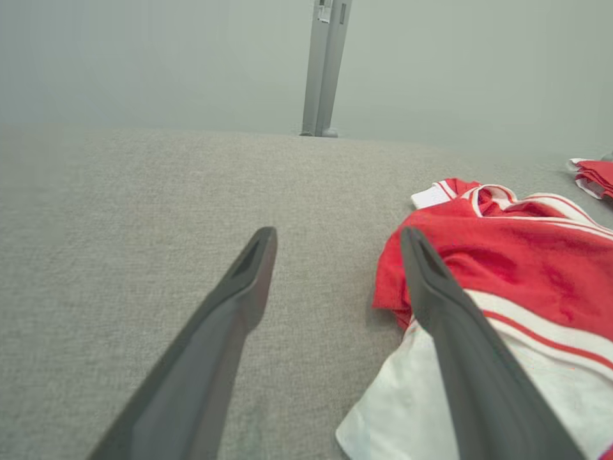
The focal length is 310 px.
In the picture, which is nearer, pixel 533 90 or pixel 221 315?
pixel 221 315

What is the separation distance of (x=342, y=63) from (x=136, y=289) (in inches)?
22.37

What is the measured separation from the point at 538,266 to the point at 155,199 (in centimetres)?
26.9

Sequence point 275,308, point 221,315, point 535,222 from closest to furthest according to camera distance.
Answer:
point 221,315, point 535,222, point 275,308

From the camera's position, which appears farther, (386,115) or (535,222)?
(386,115)

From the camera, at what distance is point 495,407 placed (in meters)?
0.056

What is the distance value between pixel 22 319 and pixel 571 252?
0.298 m

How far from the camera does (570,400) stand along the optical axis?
4.83 inches

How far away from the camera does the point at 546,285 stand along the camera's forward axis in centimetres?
14.8

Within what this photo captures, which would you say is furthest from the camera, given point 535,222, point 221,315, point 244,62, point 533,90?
point 533,90

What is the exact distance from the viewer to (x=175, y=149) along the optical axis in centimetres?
32.5

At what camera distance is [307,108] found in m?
0.641

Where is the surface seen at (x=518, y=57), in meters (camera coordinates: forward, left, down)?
(0.623, -0.459, -0.374)

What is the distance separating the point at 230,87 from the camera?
23.13 inches

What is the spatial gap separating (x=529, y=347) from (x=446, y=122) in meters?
0.705

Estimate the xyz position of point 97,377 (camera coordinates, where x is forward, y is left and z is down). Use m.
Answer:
(0.161, 0.104, 0.074)

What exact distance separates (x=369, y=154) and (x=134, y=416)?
34.6 cm

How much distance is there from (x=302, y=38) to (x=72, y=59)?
1.252 feet

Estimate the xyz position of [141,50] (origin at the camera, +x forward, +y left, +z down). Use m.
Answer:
(0.519, 0.273, -0.298)

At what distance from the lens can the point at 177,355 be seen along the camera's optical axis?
0.218 ft

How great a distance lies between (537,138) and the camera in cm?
78.0

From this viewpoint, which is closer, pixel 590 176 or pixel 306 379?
pixel 306 379

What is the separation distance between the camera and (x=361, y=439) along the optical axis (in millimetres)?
149
